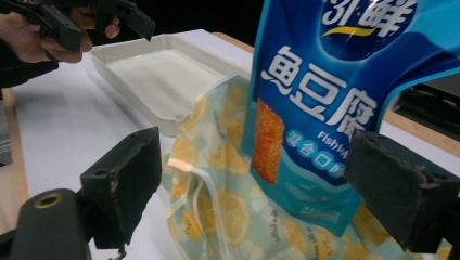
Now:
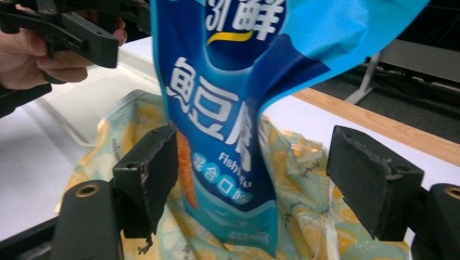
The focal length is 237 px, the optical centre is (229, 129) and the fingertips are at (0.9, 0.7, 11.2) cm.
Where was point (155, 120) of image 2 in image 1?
[234, 102]
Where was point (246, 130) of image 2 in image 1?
[362, 110]
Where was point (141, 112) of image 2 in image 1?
[231, 91]
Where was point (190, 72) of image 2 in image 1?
[293, 59]
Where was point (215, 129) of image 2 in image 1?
[318, 110]
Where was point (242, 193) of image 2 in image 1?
[341, 167]
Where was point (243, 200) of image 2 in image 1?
[339, 174]
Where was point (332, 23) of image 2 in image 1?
out of view
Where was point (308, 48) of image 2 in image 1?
[449, 44]
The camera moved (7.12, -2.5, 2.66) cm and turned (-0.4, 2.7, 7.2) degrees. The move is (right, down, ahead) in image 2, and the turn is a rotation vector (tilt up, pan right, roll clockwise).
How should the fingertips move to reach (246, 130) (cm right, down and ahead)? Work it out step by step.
Match in image 1: (362, 110)
Lens distortion: small
With the camera's turn undone = (362, 110) rotated by (0.4, -2.7, -7.2) degrees = (344, 93)
Parallax in x = 344 − 246 = 98 px
Pixels from centre = 344 − 229 = 115 px
Depth = (focal length × move right − pixels from centre × move ahead) / parallax = (237 × 7.12 − 115 × 2.66) / 98 = (1687.44 − 305.9) / 98 = 1381.54 / 98 = 14.1 cm
Right of the camera = (x − centre x) × depth / focal length = (246 − 229) × 14.1 / 237 = 1.0 cm
Down from the camera = (y − centre y) × depth / focal length = (130 − 129) × 14.1 / 237 = 0.1 cm
From the fingertips = (right, down, depth) − fingertips = (1.0, 0.1, 14.1) − (0.9, 0.7, 11.2) = (0.1, -0.6, 2.9) cm
If I closed now, would that point be between the fingertips? no
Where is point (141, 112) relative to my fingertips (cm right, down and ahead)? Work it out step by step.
Match in image 1: (231, 91)
Lens distortion: small
With the camera's turn undone = (231, 91) rotated by (0.4, -2.7, -7.2) degrees = (215, 90)
Parallax in x = 215 − 141 = 74 px
Pixels from centre = 215 − 229 = -14 px
Depth = (focal length × move right − pixels from centre × move ahead) / parallax = (237 × 7.12 − (-14) × 2.66) / 74 = (1687.44 − (-37.24)) / 74 = 1724.68 / 74 = 23.3 cm
Right of the camera = (x − centre x) × depth / focal length = (141 − 229) × 23.3 / 237 = -8.7 cm
Down from the camera = (y − centre y) × depth / focal length = (112 − 129) × 23.3 / 237 = -1.7 cm
From the fingertips = (right, down, depth) − fingertips = (-8.7, -1.7, 23.3) − (0.9, 0.7, 11.2) = (-9.6, -2.4, 12.1) cm
If I closed now, would that point be between the fingertips? no
